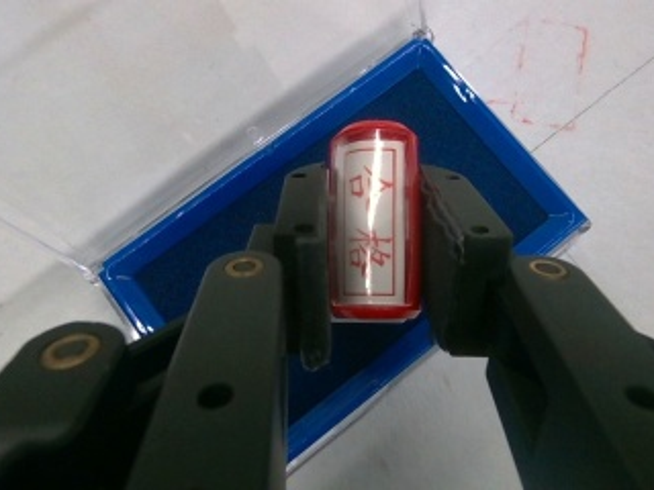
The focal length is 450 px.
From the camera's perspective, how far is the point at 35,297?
0.509 feet

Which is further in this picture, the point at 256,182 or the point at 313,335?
the point at 256,182

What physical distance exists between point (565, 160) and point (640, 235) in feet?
0.12

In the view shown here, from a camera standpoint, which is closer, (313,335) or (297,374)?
(313,335)

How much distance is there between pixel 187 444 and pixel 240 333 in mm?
19

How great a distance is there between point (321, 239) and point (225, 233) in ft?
0.22

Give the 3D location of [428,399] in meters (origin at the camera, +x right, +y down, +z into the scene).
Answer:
(0.033, 0.051, 0.145)

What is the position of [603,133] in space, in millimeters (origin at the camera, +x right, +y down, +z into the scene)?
(101, -41, 157)

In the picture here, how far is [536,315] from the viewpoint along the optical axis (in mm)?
67

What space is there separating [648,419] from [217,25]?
0.583 ft

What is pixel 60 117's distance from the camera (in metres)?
0.17

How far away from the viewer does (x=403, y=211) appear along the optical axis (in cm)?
10.4

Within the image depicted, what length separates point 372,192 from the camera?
0.341 ft

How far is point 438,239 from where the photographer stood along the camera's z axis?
0.304 ft

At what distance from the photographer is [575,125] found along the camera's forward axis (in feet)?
0.52

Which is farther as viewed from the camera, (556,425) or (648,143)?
(648,143)

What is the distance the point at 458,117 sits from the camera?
145 mm

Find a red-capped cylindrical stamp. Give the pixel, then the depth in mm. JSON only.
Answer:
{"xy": [375, 223], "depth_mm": 103}
